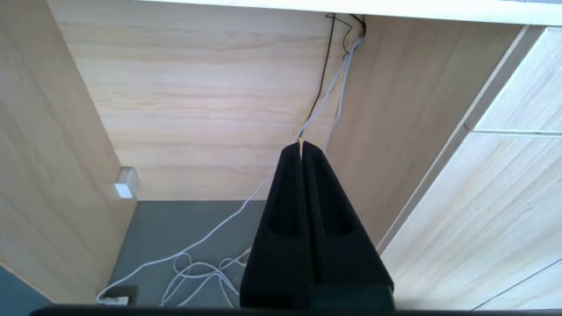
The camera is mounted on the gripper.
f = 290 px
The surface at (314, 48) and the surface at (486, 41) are 489 mm apart.
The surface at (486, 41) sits 358 mm from the camera.
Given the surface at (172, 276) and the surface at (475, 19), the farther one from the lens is the surface at (172, 276).
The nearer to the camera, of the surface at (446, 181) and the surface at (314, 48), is the surface at (446, 181).
